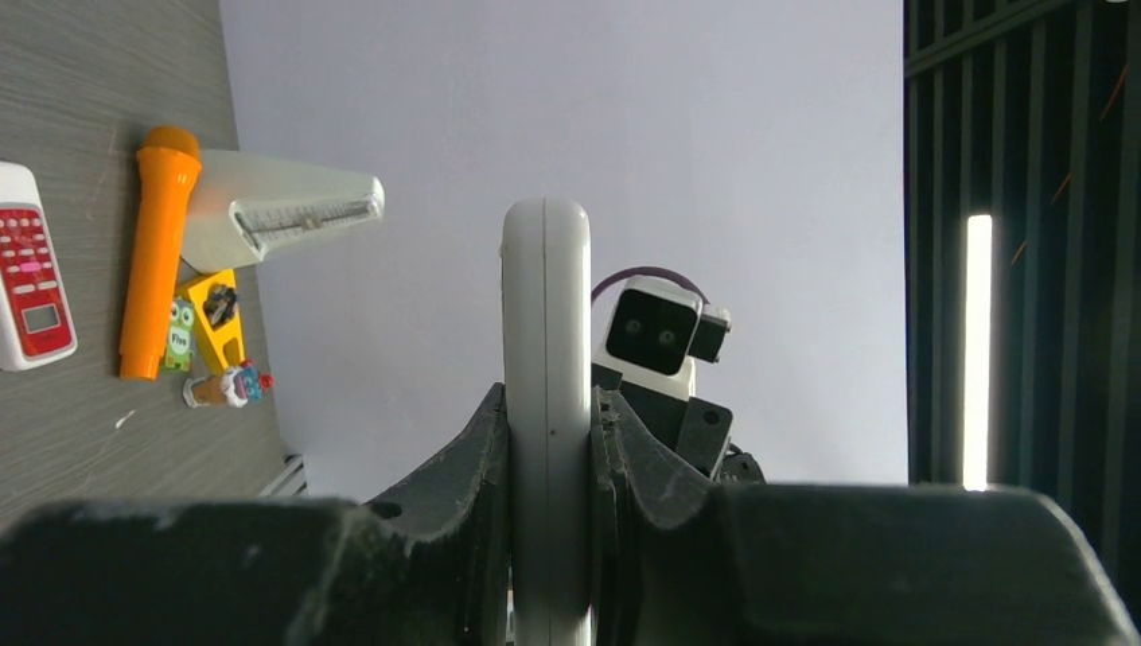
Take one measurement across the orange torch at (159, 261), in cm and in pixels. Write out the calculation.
Real span ~ 23.1 cm
Edges: (150, 378), (171, 127)
Apparent span = sqrt((171 - 150)**2 + (378 - 127)**2) = 252 px
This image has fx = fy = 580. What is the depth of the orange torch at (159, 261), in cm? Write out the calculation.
Distance = focal length * real span / apparent span = 580 * 23.1 / 252 = 53.2 cm
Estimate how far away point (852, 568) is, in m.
0.032
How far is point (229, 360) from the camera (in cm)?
63.2
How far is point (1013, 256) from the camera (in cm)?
205.5
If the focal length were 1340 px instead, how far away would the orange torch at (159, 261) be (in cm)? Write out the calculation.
Distance = focal length * real span / apparent span = 1340 * 23.1 / 252 = 122.8 cm
